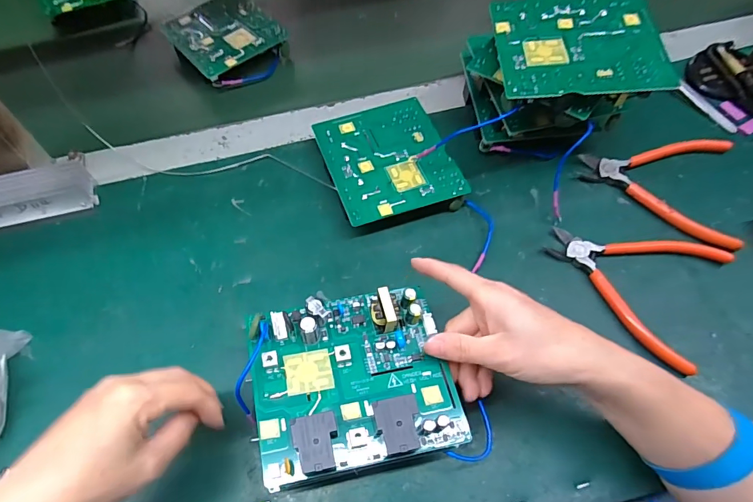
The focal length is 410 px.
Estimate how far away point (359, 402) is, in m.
0.26
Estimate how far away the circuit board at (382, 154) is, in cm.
40.4
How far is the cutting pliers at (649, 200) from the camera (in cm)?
39.3
